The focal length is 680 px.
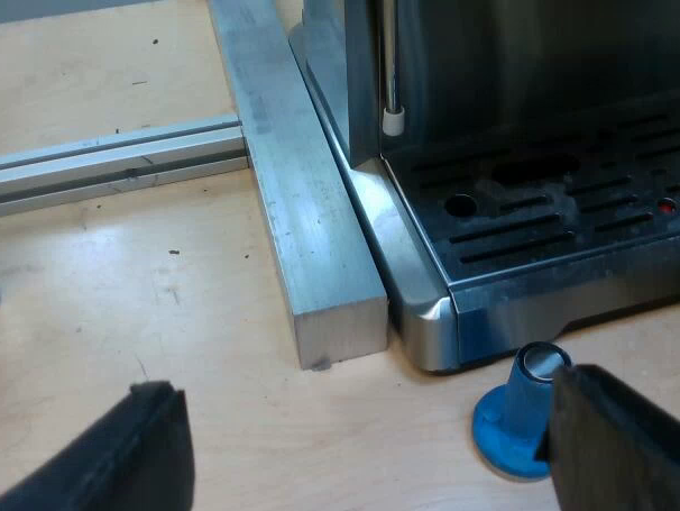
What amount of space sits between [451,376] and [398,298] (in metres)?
0.060

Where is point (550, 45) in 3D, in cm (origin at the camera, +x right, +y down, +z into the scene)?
(12.4, -12.4, 40.3)

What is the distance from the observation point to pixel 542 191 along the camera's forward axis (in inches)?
15.54

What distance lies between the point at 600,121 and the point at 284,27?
272 mm

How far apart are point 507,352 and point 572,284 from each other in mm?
57

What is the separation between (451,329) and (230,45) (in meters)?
0.304

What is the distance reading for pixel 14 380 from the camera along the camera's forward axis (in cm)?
39.1

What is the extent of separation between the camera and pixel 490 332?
1.169 ft

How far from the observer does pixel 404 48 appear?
380mm

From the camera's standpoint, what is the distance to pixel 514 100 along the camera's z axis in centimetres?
42.7

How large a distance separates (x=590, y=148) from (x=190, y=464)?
1.204 ft

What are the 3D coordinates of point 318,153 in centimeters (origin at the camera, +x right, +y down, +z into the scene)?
(-1.4, -6.5, 43.6)

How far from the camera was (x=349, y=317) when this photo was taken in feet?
1.183

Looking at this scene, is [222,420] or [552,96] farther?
[552,96]

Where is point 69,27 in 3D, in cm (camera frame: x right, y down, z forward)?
(-25.5, -21.4, 65.7)

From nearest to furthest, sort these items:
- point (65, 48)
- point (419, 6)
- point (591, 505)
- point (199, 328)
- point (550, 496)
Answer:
point (591, 505) → point (550, 496) → point (419, 6) → point (199, 328) → point (65, 48)

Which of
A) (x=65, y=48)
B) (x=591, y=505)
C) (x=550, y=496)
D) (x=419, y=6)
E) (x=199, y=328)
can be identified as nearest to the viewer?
(x=591, y=505)

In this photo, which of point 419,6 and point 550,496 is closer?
point 550,496

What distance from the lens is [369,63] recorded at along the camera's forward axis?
14.99 inches

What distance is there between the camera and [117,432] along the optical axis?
9.5 centimetres

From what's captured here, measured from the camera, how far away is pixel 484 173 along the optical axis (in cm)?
40.9

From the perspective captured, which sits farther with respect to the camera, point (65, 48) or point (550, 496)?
point (65, 48)

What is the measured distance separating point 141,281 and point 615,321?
0.291 meters
